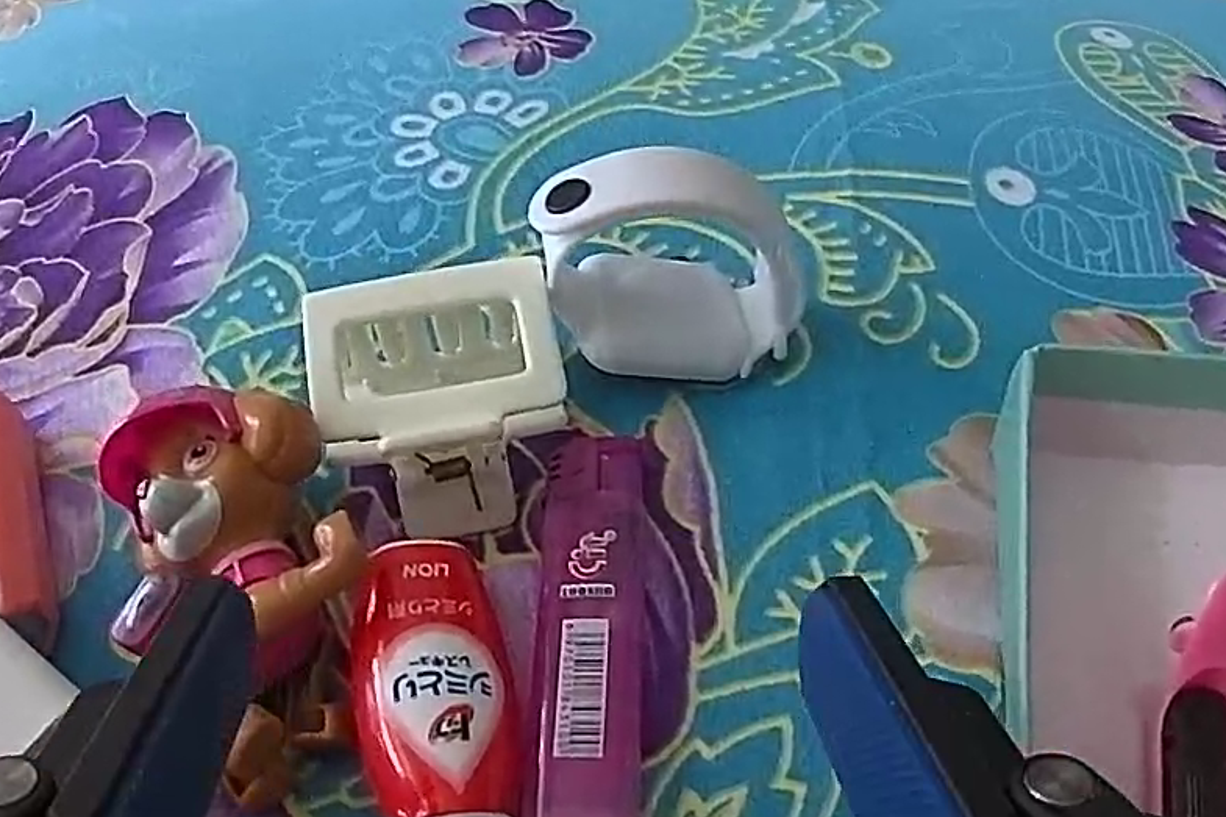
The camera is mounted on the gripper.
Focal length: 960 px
If a card slides sideways across the lens and the white wristband is still visible after the red glue bottle at (438, 714) is hidden, which side did the card come from, right or left?
left
With only rightward moves allowed in the camera's view, which of the red glue bottle at (438, 714) or the white wristband should be moved to close the gap between them?
the red glue bottle
Discarding the one that sits higher in the picture, which of the red glue bottle at (438, 714) or the white wristband is kept?
the red glue bottle
Is the sign of range_to(the white wristband) minus range_to(the red glue bottle at (438, 714)) positive or negative?
positive
A list sorted from nearest to farthest from the camera puts the red glue bottle at (438, 714) before the white wristband. Is that order correct or wrong?
correct
